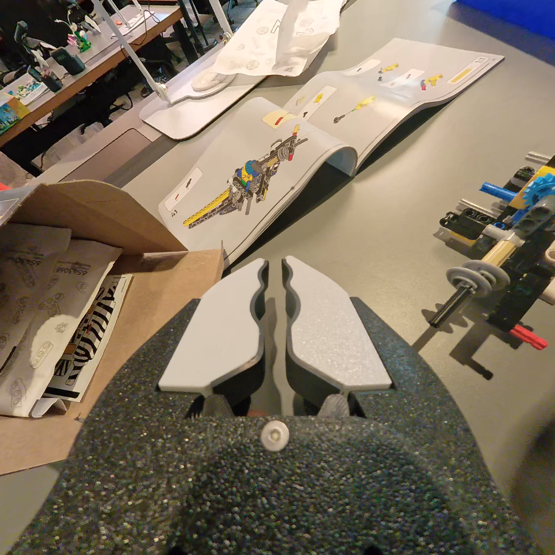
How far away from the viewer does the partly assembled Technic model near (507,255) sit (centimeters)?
11.0cm
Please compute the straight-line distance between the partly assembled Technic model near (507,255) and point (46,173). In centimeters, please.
57.3cm
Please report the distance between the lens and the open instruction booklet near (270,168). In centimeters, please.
19.7cm
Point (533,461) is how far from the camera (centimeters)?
10.5cm
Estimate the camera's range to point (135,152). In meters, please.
0.330m
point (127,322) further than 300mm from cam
No
